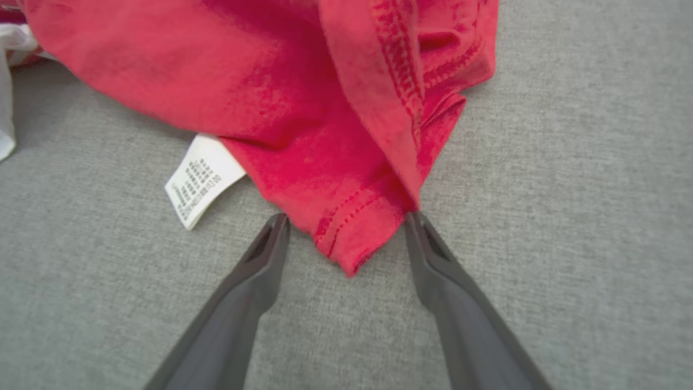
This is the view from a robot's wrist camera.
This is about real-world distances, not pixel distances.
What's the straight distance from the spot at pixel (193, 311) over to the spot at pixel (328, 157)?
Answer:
Approx. 7.0 cm.
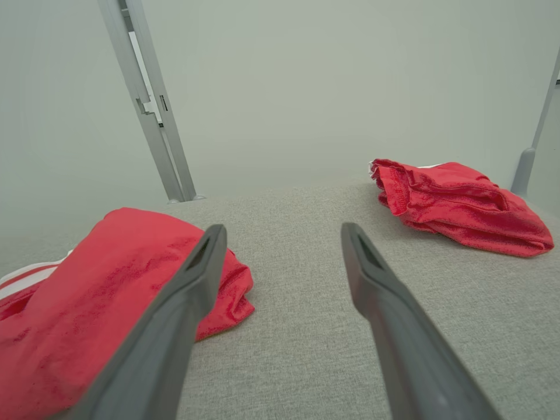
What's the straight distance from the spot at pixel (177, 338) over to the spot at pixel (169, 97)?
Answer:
Approx. 69.5 cm.
